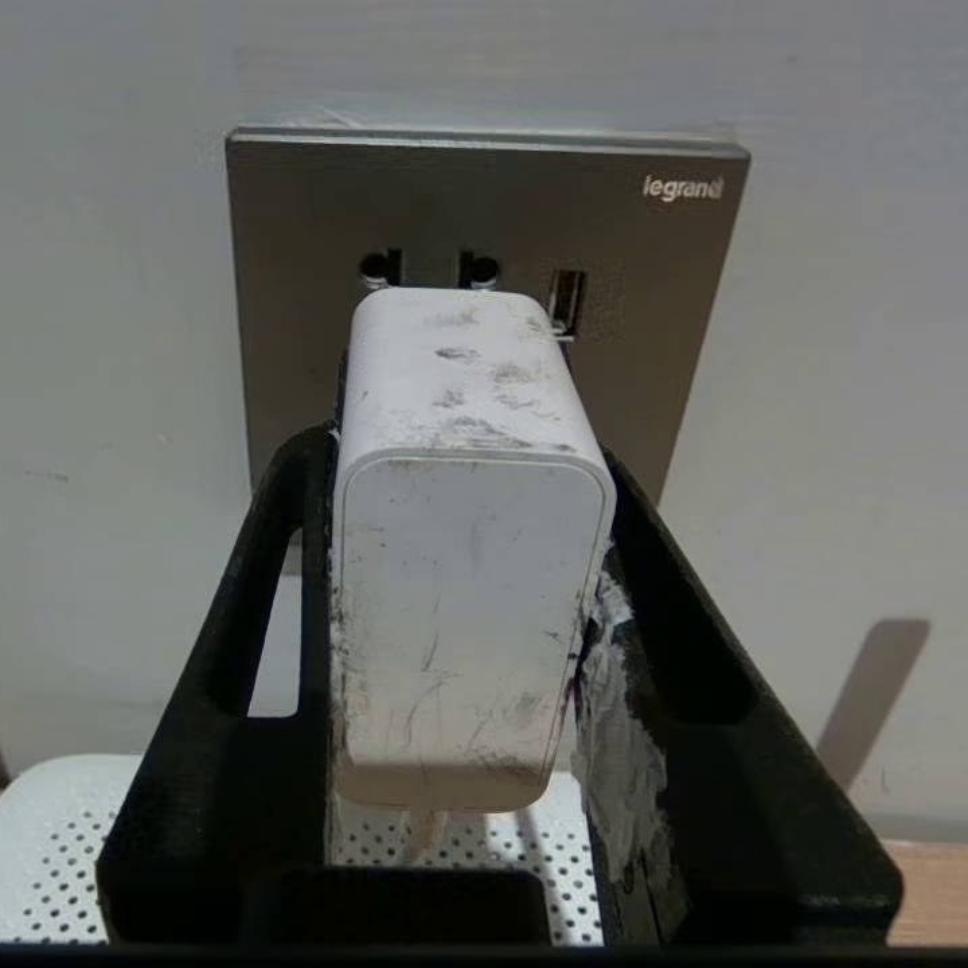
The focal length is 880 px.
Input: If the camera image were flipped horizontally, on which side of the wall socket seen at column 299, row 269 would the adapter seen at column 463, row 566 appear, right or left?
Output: left
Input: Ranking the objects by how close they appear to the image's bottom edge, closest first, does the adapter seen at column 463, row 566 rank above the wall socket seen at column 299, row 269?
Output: yes
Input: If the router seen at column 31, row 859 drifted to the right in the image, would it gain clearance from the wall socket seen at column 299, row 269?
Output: no
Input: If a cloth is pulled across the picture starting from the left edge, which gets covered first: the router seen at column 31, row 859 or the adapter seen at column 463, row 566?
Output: the router
